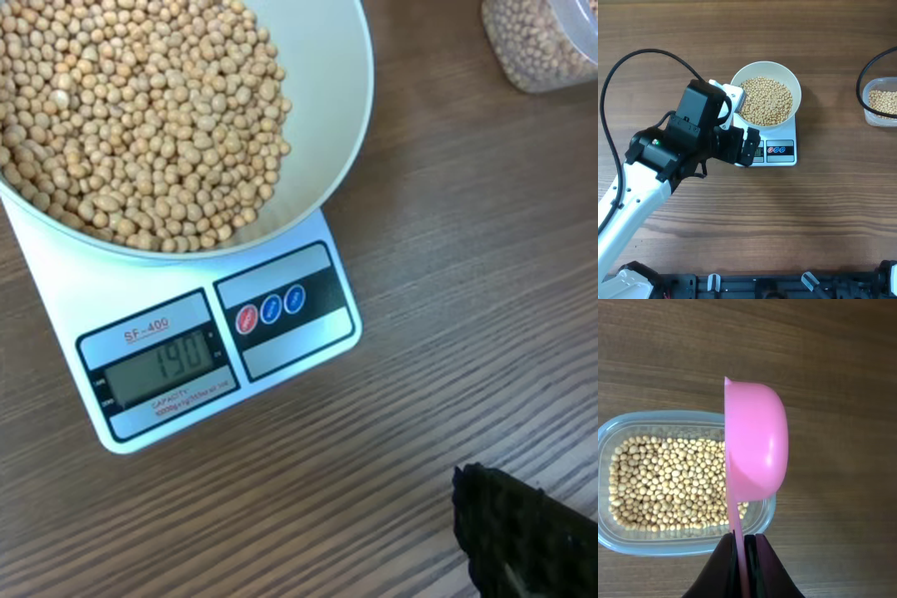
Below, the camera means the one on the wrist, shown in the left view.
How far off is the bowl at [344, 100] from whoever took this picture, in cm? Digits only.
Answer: 23.0
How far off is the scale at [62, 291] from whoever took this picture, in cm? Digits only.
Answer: 24.1
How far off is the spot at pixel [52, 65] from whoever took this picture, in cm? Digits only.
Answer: 22.1
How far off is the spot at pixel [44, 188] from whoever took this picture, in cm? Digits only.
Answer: 19.9
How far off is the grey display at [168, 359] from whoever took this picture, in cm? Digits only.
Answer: 25.9
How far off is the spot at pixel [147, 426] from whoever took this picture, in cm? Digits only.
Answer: 25.3
